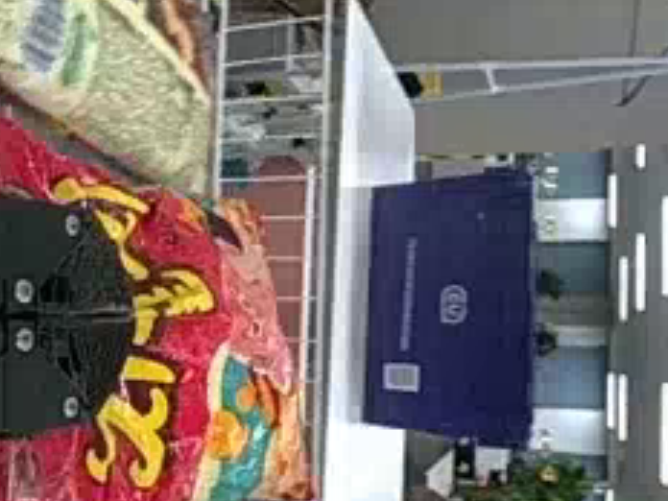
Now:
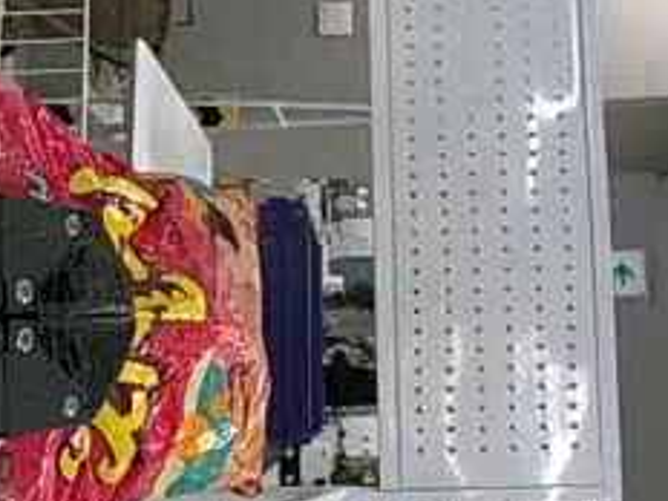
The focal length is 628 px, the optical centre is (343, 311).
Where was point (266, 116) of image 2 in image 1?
[475, 82]
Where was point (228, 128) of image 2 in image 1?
[430, 99]
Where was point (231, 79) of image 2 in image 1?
[434, 44]
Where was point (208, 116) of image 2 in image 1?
[409, 85]
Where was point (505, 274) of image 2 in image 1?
out of view
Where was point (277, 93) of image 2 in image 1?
[484, 57]
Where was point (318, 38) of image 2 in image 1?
out of view
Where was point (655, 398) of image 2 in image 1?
out of view
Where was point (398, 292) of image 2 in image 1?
out of view
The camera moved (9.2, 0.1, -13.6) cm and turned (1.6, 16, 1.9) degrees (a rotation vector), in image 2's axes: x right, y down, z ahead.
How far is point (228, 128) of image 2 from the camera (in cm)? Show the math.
Match in image 1: (430, 99)
Lens distortion: small
With the camera's turn undone = (430, 99) rotated by (-1.6, -16, -1.9) degrees = (247, 118)
Shift in x = 247 - 228 = 19 px
Pixels from centre = 247 - 343 = -96 px
Depth = (focal length * move right - pixels from centre * move ahead) / shift = (628 * 9.2 - (-96) * (-13.6)) / 19 = (5777.6 - 1305.6) / 19 = 4472 / 19 = 235.4 cm
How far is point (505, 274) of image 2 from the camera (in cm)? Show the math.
Match in image 1: out of view, so can't triangulate
Estimated depth: about 50.9 cm
